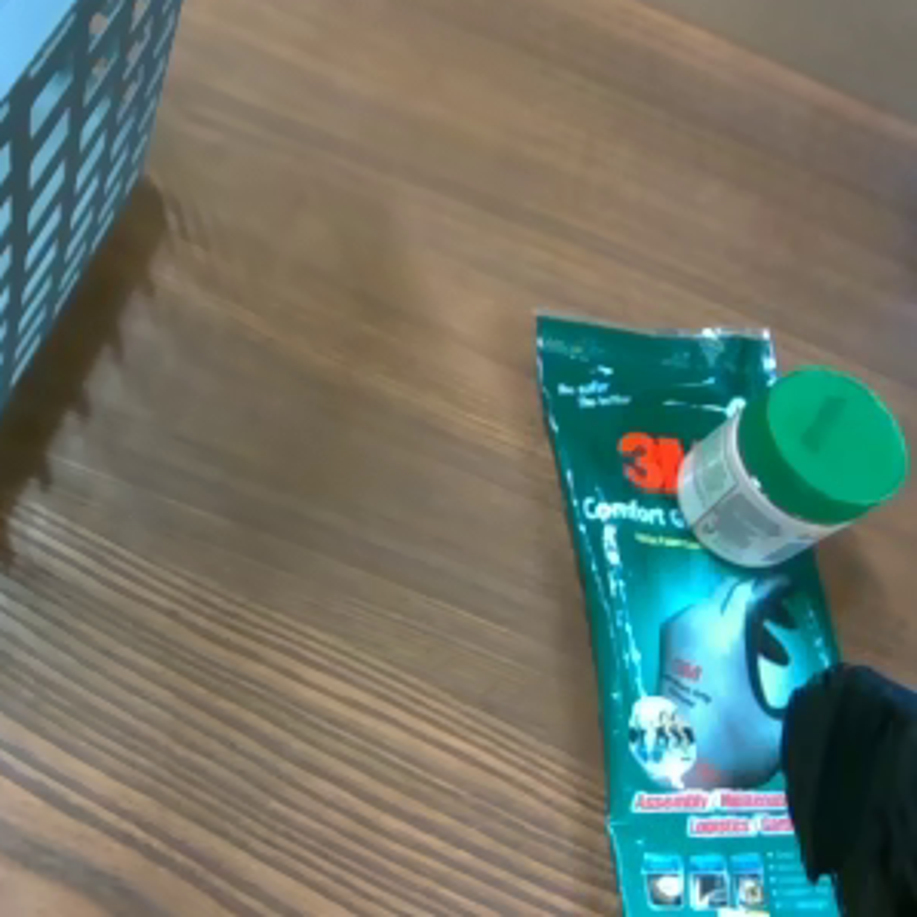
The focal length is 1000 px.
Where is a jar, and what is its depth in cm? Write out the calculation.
Position in the image: (801, 461)
Endpoints: (690, 528), (885, 407)
Size in pixels = sqrt((885 - 690)^2 + (528 - 407)^2) = 229 px
Real size: about 10.1 cm
Depth = focal length * real size / size in pixels = 1000 * 10.1 / 229 = 44.1 cm
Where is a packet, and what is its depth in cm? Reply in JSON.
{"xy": [713, 630], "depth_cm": 45.1}
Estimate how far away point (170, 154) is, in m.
0.538
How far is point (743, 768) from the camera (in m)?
0.418
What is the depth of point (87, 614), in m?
0.412
